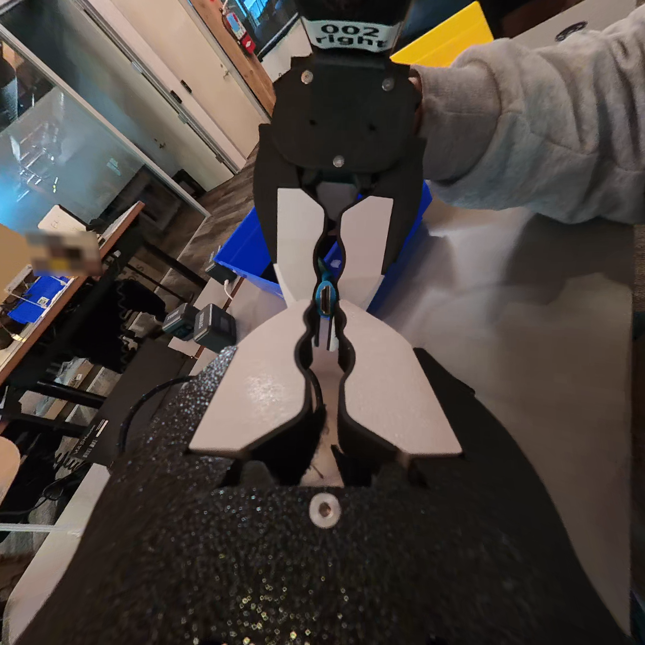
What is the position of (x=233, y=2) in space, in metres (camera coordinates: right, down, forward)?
(-1.213, -4.351, 3.680)

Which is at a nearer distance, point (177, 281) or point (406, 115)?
point (406, 115)

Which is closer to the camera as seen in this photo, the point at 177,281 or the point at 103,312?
the point at 103,312

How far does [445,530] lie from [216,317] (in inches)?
19.07

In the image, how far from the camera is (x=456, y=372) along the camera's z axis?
25.1 cm

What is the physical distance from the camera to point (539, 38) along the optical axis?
42.9 centimetres

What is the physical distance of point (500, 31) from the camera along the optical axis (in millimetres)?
1263

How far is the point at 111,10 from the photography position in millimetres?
3050

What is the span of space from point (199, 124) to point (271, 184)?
4889mm

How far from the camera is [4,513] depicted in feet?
4.705

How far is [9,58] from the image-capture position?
259.2cm

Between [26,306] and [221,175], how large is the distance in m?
3.933

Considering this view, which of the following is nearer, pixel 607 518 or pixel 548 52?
pixel 607 518

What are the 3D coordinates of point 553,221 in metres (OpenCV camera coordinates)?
(0.230, -0.100, 0.270)

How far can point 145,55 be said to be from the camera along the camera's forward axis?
3.312 m

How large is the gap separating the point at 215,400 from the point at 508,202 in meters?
0.278

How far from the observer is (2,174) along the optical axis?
2602 millimetres
